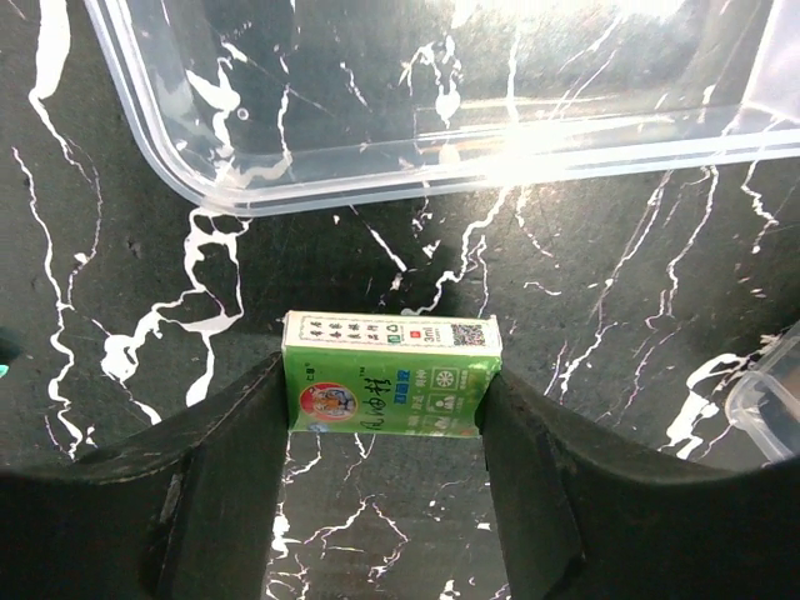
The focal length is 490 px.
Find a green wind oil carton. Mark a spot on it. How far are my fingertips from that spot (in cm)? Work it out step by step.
Where the fingertips would meet: pixel (385, 365), depth: about 14.9 cm
Green wind oil carton: pixel (365, 374), depth: about 12.9 cm
Forward = object depth - fingertip depth = 12.9 - 14.9 = -2.0 cm
Right of the fingertips: about -0.5 cm
Down from the fingertips: about 0.0 cm
Straight-line distance = sqrt(forward^2 + right^2 + down^2) = sqrt((-2.0)^2 + (-0.5)^2 + 0.0^2) = 2.1 cm
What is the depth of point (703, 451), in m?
0.214
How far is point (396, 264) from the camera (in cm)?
14.9
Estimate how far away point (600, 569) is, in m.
0.063
